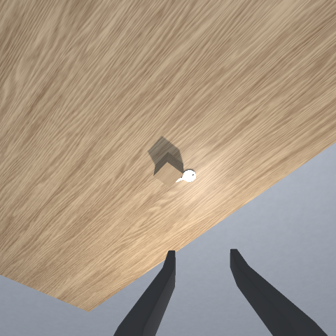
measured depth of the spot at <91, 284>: 0.666 metres
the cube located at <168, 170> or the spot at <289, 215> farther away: the spot at <289, 215>
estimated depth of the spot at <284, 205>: 1.625 metres
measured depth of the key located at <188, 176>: 0.459 metres
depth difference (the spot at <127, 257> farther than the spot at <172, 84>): 0.228 metres
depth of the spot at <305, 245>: 1.841 metres
